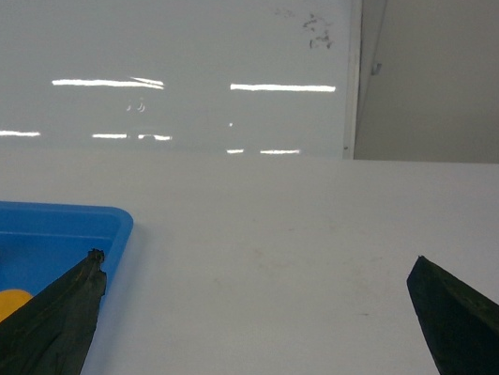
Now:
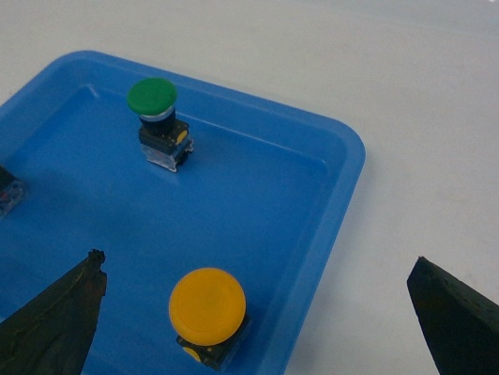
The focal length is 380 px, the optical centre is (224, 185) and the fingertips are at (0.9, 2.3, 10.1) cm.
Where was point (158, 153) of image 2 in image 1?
out of view
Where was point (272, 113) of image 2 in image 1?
[64, 212]
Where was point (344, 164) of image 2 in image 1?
[118, 230]
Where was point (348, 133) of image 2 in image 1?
[120, 213]
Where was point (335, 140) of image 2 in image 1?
[111, 219]
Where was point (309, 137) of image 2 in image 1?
[94, 223]
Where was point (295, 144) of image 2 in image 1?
[84, 231]
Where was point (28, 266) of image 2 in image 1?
out of view
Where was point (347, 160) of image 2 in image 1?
[120, 228]
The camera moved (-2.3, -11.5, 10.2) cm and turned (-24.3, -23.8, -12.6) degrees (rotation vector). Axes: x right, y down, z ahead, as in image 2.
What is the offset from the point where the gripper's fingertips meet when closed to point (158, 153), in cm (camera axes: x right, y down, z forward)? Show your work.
Same point in image 1: out of view, so can't triangulate
Depth ≈ 32.0 cm
Right of the camera = (x - centre x) × depth / focal length = (158 - 224) × 32.0 / 380 = -5.6 cm
Down from the camera = (y - centre y) × depth / focal length = (153 - 185) × 32.0 / 380 = -2.7 cm
Offset = (right, down, depth) - fingertips = (-5.6, -2.7, 32.0) - (0.9, 2.3, 10.1) = (-6.5, -5.0, 21.9) cm
Between the fingers? no
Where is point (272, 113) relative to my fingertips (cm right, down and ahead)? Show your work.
Same point in image 1: (64, 212)
Lens distortion: small
Corrected for the turn = (64, 212) rotated by (24.3, 23.8, 12.6) degrees = (242, 30)
Shift in y = 30 - 113 = -83 px
Pixels from centre = 30 - 185 = -155 px
Depth = (focal length × move down - pixels from centre × move ahead) / shift = (380 × (-11.5) - (-155) × 10.2) / (-83) = (-4370 - (-1581)) / (-83) = -2789 / (-83) = 33.6 cm
Right of the camera = (x - centre x) × depth / focal length = (272 - 224) × 33.6 / 380 = 4.2 cm
Down from the camera = (y - centre y) × depth / focal length = (113 - 185) × 33.6 / 380 = -6.4 cm
Offset = (right, down, depth) - fingertips = (4.2, -6.4, 33.6) - (0.9, 2.3, 10.1) = (3.3, -8.7, 23.5) cm
Between the fingers? no
